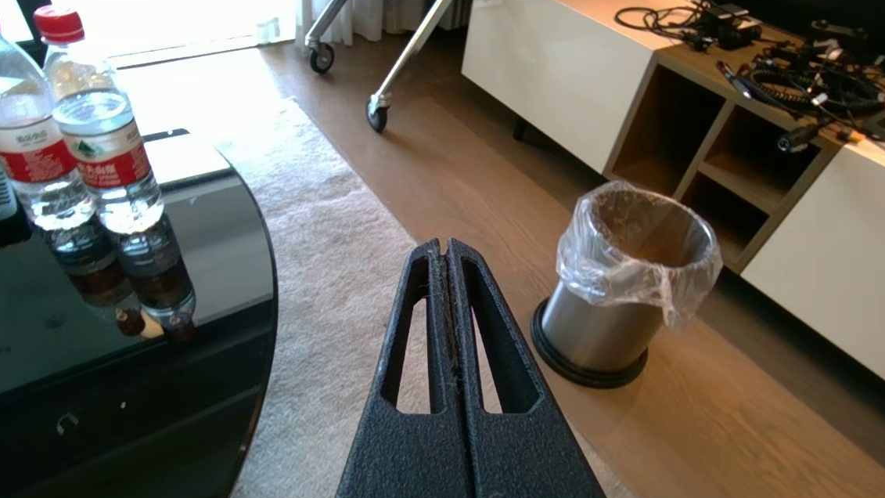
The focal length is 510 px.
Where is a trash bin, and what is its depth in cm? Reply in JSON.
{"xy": [640, 261], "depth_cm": 74.6}
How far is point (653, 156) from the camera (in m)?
1.270
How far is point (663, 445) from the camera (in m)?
0.894
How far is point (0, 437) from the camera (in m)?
0.381
